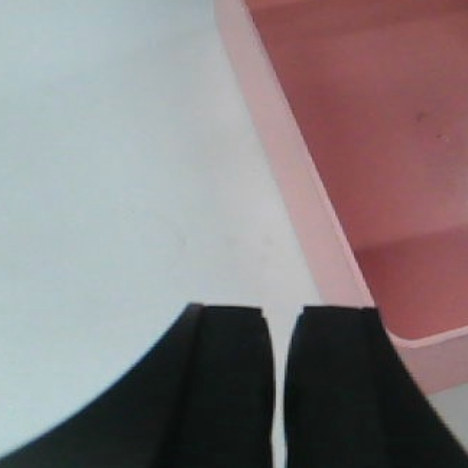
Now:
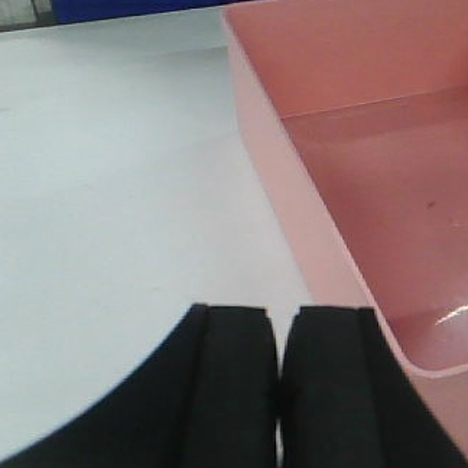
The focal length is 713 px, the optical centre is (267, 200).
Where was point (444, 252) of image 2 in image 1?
[430, 171]
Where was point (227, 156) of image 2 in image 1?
[201, 54]
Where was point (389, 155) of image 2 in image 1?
[378, 55]
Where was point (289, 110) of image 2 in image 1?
out of view
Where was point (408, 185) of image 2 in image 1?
[396, 92]
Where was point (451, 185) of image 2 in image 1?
[443, 93]
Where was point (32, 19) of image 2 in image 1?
out of view
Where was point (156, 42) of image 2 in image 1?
out of view
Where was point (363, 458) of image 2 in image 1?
on the gripper
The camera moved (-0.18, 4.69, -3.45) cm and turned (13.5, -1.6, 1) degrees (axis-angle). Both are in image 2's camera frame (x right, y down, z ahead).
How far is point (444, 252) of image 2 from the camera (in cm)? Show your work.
Same point in image 1: (430, 171)
Lens distortion: small
Without the rotation = (430, 171) rotated by (-13.5, 1.6, -1) degrees = (455, 338)
Parallax in y = 338 - 252 = 86 px
Pixels from centre = 338 - 200 = 138 px
Depth = (focal length × move down - pixels from centre × move ahead) / parallax = (713 × 4.69 - 138 × (-3.45)) / 86 = (3343.97 - (-476.1)) / 86 = 3820.07 / 86 = 44.4 cm
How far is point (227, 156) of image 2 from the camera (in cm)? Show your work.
Same point in image 1: (201, 54)
Lens distortion: small
Without the rotation = (201, 54) rotated by (-13.5, 1.6, -1) degrees = (221, 225)
Parallax in y = 225 - 156 = 69 px
Pixels from centre = 225 - 200 = 25 px
Depth = (focal length × move down - pixels from centre × move ahead) / parallax = (713 × 4.69 - 25 × (-3.45)) / 69 = (3343.97 - (-86.25)) / 69 = 3430.22 / 69 = 49.7 cm
